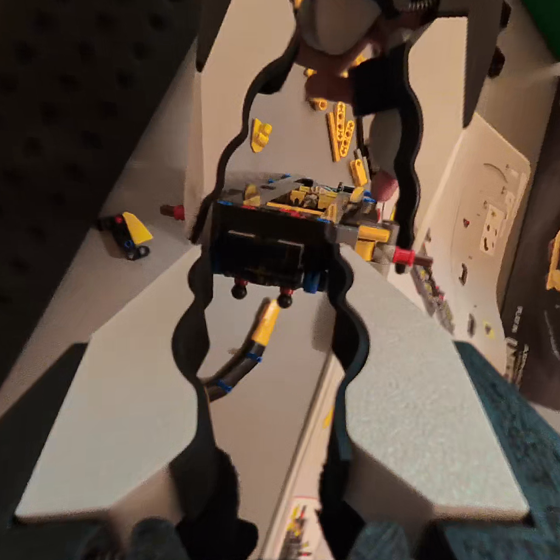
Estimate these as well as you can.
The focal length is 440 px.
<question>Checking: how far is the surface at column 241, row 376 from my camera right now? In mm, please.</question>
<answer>348 mm.</answer>
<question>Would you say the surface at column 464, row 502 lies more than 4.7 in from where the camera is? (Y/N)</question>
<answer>N.</answer>
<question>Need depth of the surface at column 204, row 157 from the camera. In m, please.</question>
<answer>0.173 m.</answer>
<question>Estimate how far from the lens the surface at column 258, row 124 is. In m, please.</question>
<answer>0.340 m.</answer>
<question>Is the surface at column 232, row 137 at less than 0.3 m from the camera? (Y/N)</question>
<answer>Y.</answer>
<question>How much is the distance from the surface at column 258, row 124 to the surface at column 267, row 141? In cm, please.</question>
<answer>1.4 cm.</answer>
